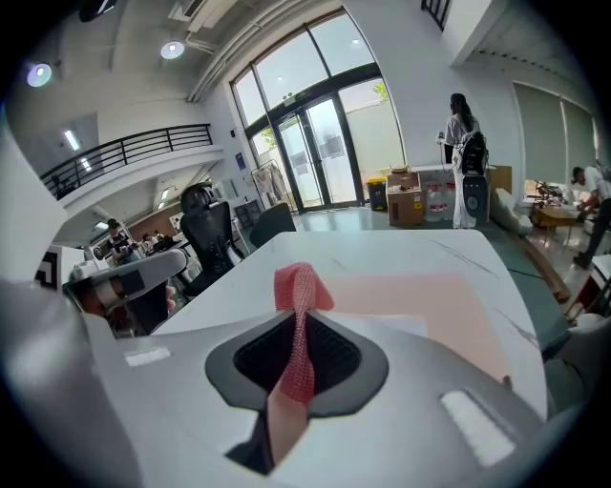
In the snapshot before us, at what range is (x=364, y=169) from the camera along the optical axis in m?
2.51

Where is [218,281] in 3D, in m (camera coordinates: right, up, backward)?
(-0.265, -0.131, -0.410)

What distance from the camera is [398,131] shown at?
1.83m

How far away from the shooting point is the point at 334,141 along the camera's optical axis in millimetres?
2524

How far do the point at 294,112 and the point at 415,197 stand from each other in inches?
114.94

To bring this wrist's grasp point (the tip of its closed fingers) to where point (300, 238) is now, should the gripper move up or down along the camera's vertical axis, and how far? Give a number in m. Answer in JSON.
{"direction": "up", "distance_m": 0.058}

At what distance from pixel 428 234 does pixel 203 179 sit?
7001 millimetres

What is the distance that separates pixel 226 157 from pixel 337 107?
335.2 centimetres

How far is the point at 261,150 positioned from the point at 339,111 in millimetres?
2180

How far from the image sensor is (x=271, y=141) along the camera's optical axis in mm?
3128

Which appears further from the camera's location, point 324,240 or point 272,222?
point 272,222

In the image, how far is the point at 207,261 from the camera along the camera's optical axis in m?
0.96

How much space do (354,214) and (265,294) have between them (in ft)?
8.68

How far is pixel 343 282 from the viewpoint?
0.888ft

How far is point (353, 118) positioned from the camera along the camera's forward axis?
2113mm

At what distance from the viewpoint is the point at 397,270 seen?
0.25 metres

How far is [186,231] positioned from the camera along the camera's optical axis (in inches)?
28.03

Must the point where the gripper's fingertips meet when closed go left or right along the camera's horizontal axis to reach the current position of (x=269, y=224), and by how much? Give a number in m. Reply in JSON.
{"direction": "left", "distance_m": 0.237}

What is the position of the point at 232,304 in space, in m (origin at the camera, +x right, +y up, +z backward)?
(-0.162, -0.150, -0.301)

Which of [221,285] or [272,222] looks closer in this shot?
[221,285]

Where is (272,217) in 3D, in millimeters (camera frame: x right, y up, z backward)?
(-223, 168, -1066)

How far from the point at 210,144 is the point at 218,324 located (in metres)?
5.41

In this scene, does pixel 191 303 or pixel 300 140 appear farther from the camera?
pixel 300 140

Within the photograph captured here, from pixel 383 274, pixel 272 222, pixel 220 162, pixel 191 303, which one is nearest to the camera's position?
pixel 383 274

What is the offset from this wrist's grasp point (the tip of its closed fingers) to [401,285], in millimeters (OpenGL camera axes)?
(178, -25, -109)

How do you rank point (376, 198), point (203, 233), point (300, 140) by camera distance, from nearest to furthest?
point (203, 233) < point (376, 198) < point (300, 140)

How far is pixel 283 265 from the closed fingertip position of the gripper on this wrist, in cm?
29.3
